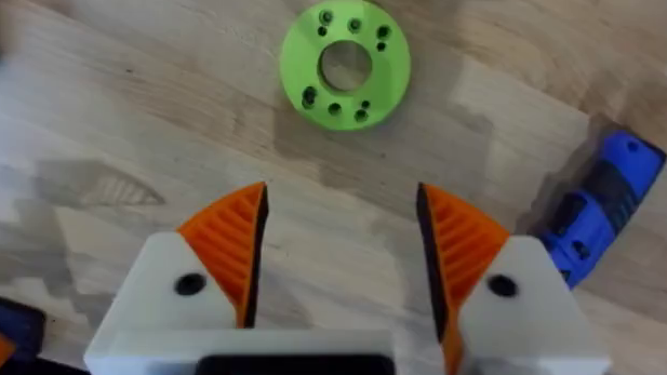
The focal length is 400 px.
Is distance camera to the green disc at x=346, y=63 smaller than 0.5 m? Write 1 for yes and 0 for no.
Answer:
1
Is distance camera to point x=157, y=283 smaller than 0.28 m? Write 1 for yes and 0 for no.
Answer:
1
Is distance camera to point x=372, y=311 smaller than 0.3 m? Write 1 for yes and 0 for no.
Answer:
0
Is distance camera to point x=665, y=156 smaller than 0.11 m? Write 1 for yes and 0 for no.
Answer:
0
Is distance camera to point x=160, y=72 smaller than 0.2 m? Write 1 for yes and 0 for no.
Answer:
0
